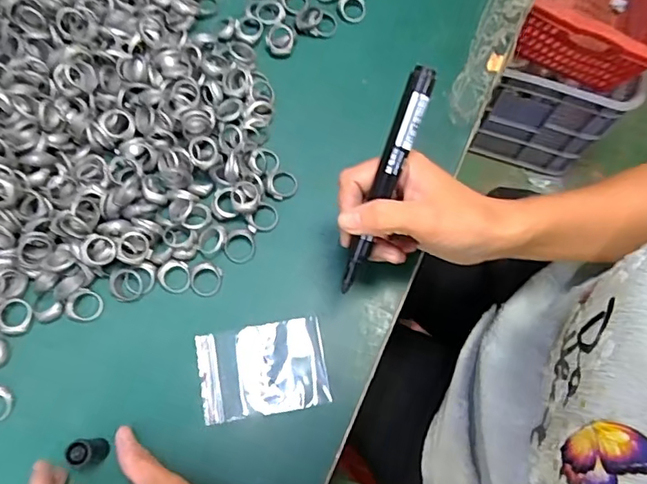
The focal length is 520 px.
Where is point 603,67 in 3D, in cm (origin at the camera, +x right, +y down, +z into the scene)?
(50.4, -31.4, 92.8)

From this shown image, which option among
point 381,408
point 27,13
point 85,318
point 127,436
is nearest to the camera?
point 127,436

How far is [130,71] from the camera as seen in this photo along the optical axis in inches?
15.73

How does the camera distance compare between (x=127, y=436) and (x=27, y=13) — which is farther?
(x=27, y=13)

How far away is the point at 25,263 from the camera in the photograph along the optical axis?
36.4 cm

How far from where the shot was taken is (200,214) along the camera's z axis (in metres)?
0.382

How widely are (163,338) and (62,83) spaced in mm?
208

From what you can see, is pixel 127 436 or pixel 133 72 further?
pixel 133 72

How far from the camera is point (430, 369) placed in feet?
1.827

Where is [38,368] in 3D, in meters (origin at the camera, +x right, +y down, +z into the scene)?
(-0.194, 0.086, 0.351)

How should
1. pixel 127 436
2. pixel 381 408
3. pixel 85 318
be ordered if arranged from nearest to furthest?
pixel 127 436
pixel 85 318
pixel 381 408

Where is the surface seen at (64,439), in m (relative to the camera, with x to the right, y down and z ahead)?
(-0.170, 0.130, 0.338)

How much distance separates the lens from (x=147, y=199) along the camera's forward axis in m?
0.375

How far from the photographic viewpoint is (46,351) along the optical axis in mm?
354

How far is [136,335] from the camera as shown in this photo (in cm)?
35.8

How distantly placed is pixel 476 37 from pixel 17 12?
0.366 m

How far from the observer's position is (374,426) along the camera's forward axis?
52.2 centimetres

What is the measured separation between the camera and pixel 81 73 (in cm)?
39.3

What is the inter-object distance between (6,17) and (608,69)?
934 millimetres

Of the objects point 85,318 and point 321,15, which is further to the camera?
point 321,15

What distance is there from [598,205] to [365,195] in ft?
0.532

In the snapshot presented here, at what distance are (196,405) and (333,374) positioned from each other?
0.306ft

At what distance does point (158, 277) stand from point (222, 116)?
0.442ft
